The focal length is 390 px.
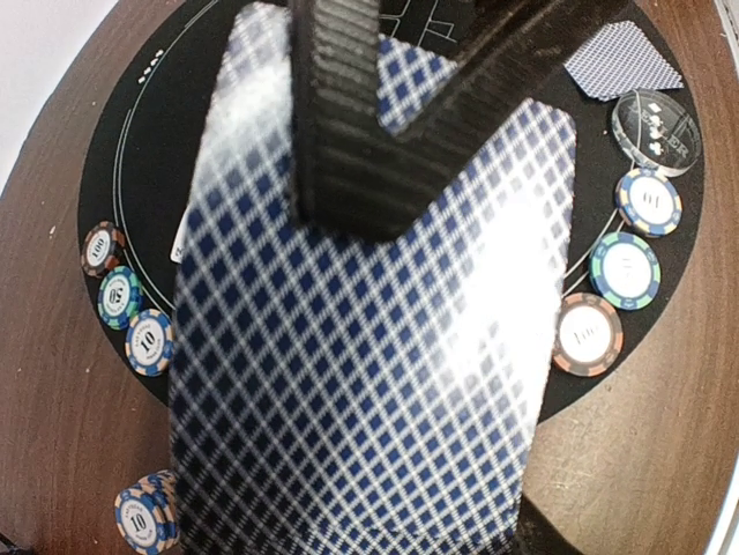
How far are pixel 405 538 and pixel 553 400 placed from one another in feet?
0.43

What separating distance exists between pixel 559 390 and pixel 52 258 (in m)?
0.38

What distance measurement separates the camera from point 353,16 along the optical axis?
0.132 feet

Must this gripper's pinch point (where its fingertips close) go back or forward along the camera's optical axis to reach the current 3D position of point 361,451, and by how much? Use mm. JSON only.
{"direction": "back", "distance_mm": 35}

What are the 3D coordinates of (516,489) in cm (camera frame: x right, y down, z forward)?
(2.5, 3.7, 6.3)

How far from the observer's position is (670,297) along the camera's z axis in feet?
0.54

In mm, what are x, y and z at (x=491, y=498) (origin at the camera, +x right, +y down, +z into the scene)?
(20, 38, 62)

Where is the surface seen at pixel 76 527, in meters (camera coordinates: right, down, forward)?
(-0.232, 0.182, 0.195)

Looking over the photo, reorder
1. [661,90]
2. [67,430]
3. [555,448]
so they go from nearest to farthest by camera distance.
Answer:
[555,448], [661,90], [67,430]

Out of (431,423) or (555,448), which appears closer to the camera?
(431,423)

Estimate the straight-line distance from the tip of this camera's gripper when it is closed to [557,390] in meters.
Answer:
0.11

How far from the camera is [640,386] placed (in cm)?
16.1

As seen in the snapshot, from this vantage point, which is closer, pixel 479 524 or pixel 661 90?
pixel 479 524

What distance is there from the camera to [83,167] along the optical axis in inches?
10.35

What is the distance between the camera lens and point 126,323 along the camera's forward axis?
211mm

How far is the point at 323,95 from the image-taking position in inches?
1.70

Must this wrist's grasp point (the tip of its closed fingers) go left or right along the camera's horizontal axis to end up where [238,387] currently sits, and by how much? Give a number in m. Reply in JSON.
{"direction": "left", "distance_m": 0.021}

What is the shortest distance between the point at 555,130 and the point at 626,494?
0.603 feet

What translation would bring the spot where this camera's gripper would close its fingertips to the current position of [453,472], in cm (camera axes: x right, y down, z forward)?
(1.1, -2.2, -3.2)

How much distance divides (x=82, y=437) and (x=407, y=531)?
0.892ft

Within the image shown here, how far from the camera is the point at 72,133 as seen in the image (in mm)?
285

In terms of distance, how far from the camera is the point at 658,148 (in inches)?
7.01

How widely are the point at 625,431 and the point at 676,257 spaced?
96 millimetres

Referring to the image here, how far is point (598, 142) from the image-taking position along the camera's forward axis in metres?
0.19

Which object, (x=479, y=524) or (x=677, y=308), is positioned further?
(x=677, y=308)

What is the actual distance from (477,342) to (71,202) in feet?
1.17

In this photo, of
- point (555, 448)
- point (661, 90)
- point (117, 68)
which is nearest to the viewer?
point (555, 448)
